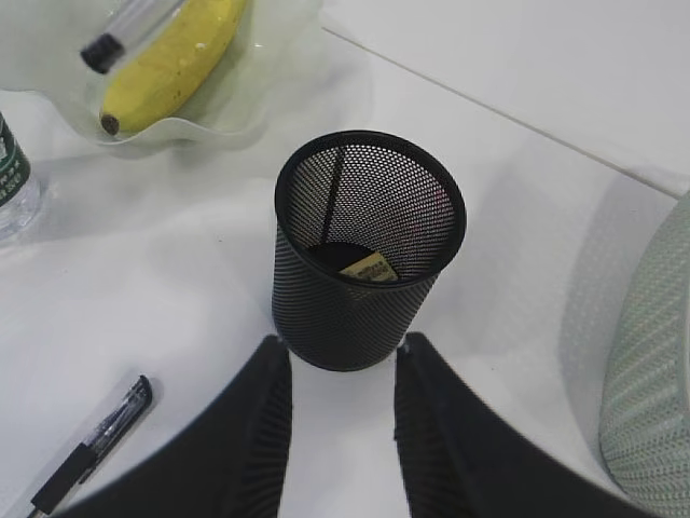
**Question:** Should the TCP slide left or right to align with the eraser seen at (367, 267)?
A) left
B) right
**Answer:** B)

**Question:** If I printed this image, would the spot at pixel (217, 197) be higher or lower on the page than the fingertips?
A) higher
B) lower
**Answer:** A)

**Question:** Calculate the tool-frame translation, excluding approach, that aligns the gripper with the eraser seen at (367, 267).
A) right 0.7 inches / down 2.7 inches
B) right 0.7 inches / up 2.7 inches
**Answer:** A)

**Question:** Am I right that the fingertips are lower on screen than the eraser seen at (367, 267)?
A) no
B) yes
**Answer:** B)

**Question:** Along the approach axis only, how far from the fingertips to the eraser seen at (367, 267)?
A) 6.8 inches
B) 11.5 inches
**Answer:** A)

